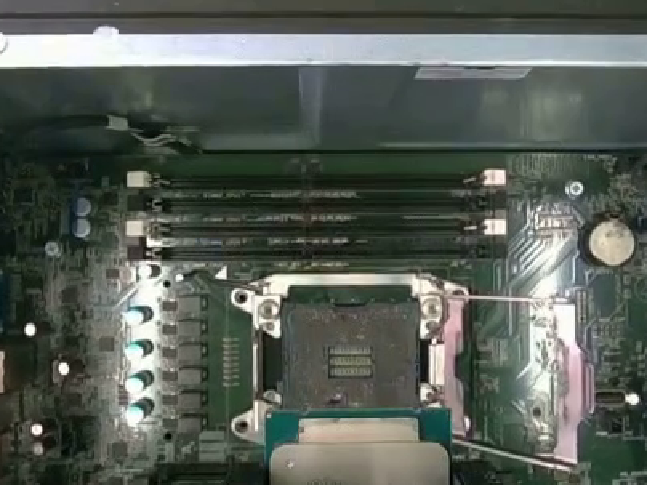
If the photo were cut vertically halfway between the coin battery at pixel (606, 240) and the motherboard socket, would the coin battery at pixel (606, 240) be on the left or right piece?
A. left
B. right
B
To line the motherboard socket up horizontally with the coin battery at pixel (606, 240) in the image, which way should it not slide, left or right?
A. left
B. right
A
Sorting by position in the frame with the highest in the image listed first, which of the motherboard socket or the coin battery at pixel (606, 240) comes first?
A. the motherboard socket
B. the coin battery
B
